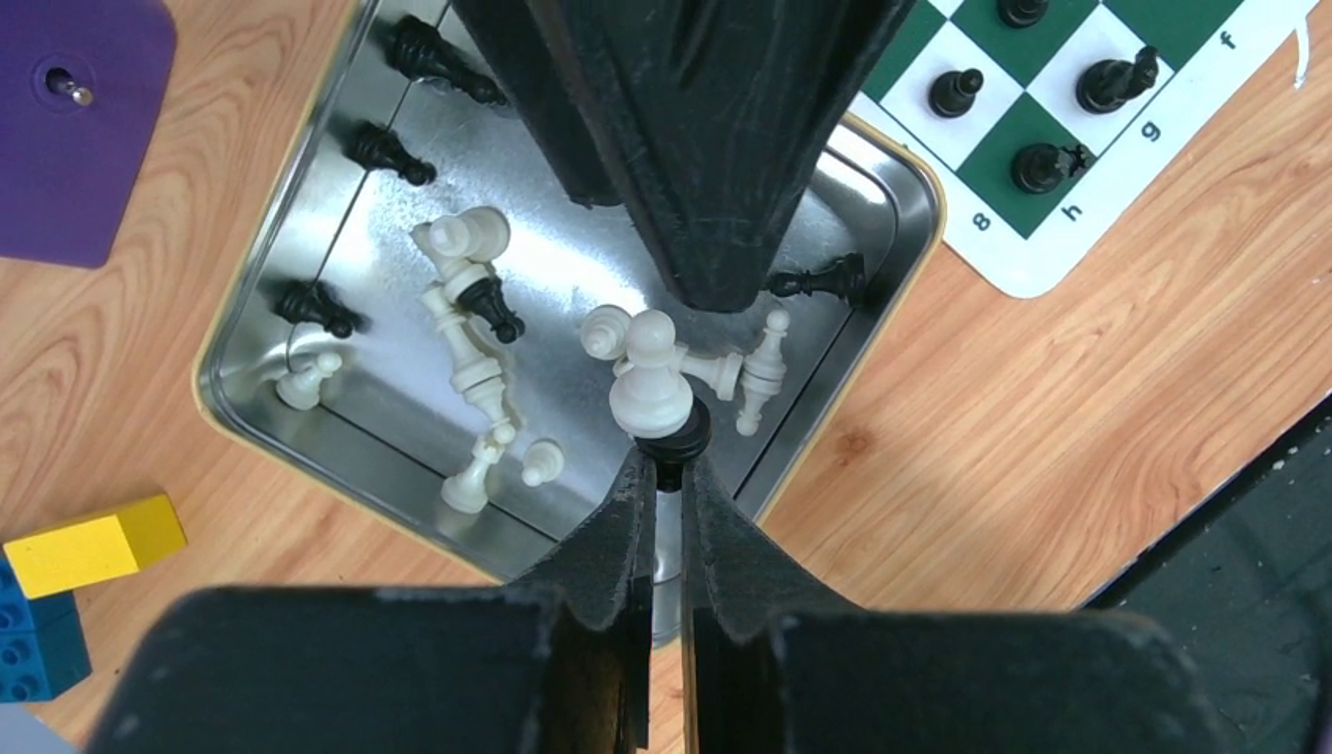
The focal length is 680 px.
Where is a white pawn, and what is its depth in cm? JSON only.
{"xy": [297, 385], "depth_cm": 25.3}
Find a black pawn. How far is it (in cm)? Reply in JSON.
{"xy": [955, 87], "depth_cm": 23.0}
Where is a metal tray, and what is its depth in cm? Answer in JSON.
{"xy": [380, 440], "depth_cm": 27.2}
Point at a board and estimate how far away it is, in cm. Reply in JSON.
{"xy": [1020, 234], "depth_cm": 24.8}
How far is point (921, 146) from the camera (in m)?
0.244
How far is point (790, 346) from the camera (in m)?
0.256
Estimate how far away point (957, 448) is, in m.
0.265
